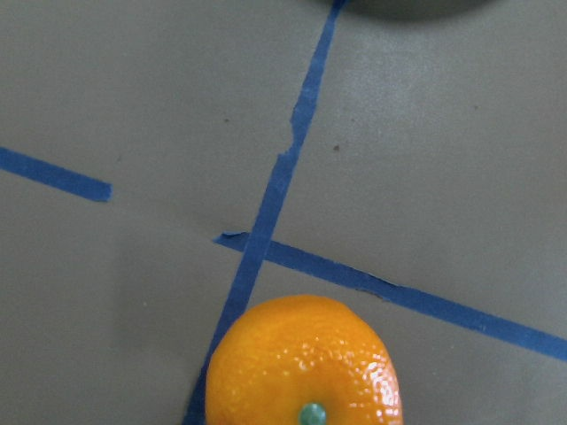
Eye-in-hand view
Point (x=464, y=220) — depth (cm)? 20.0 cm.
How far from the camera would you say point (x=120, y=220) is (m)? 0.191 m.
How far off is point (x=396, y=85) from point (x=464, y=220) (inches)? 3.0 in.
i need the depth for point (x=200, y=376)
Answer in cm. 19.0 cm.
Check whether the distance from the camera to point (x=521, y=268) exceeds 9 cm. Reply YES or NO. YES.
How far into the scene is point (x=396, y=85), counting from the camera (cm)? 20.8 cm.
